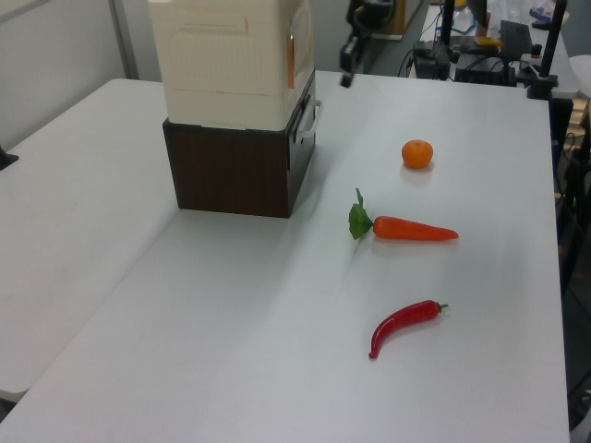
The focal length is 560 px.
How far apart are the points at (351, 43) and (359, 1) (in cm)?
7.5
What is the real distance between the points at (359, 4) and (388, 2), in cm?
5.1
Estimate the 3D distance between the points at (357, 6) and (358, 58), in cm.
10.2
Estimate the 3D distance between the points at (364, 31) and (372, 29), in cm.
1.6
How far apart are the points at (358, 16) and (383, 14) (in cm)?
4.6
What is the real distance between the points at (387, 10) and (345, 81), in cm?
16.0
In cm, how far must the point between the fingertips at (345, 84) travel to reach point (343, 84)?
0.9
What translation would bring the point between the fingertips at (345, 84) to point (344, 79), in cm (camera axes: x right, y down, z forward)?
-0.3, -0.5, -1.8
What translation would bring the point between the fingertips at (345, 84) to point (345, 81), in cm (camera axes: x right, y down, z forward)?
-0.2, -0.1, -1.9
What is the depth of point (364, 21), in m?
1.028
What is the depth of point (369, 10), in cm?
101.3
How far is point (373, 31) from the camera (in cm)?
104.1
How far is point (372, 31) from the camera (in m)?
1.041
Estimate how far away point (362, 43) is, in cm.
106.9
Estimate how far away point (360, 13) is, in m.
1.022
